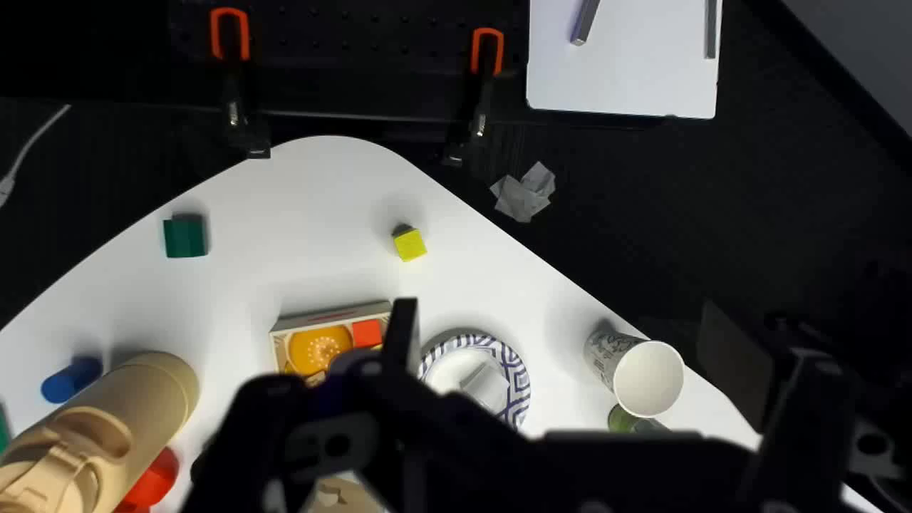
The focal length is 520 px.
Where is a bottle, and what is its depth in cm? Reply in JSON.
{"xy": [77, 458], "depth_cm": 37.3}
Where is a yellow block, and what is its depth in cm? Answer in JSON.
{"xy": [410, 244], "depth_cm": 60.6}
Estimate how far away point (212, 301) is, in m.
0.59
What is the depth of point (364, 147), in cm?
61.1
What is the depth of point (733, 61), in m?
1.70
